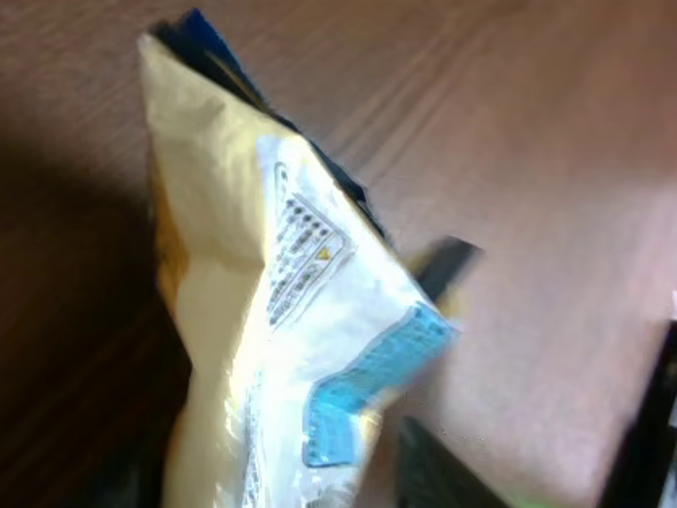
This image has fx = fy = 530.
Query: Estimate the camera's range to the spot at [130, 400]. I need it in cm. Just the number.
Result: 14
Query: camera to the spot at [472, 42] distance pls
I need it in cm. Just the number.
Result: 26
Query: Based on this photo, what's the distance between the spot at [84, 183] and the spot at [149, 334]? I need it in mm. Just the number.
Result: 46
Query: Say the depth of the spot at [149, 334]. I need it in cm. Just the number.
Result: 15
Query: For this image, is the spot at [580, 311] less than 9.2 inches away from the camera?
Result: nope
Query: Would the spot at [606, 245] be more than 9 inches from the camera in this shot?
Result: yep
